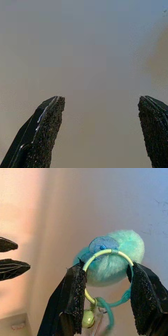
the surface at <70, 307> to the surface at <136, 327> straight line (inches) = 2
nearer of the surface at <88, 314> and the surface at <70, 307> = surface at <70, 307>
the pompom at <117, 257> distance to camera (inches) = 4
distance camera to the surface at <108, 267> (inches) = 4
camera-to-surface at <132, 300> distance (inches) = 4
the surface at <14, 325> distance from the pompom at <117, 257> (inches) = 42
